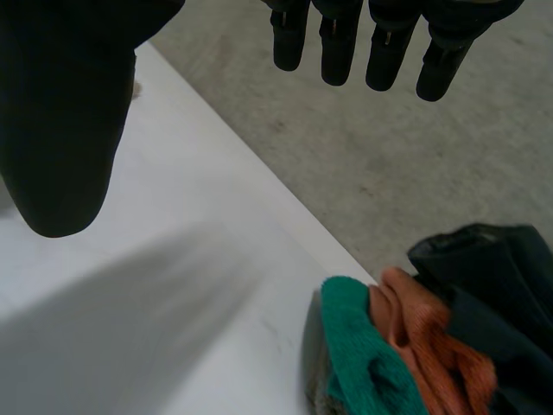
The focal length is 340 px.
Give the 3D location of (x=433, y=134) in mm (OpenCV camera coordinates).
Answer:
(281, -124, 597)

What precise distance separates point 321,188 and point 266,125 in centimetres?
16.4

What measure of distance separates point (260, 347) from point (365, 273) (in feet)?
1.38

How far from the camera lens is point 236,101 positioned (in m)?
0.68

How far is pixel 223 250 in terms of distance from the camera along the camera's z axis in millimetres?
349

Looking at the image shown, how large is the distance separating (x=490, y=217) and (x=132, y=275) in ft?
1.98

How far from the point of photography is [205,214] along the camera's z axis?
14.62 inches

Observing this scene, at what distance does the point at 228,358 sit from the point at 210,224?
5.92 inches

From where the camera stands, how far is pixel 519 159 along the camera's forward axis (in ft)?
1.87

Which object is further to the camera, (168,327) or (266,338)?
(266,338)

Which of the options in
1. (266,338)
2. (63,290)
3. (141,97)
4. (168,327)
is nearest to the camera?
(63,290)

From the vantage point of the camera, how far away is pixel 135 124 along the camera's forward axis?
1.310 feet

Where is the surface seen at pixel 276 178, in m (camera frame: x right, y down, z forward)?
(0.007, -0.052, 0.679)

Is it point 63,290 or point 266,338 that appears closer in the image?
point 63,290

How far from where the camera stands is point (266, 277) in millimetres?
374

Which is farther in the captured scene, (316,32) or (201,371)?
(316,32)

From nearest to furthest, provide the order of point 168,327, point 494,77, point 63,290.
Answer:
point 63,290 < point 168,327 < point 494,77

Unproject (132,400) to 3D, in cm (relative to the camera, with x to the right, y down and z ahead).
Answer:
(-7.6, 10.6, 18.3)

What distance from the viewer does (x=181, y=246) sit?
0.998ft

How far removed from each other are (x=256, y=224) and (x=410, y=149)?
339 millimetres

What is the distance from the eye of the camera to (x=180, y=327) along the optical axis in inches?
9.48

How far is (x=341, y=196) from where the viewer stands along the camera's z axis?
2.176 feet

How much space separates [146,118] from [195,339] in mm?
300
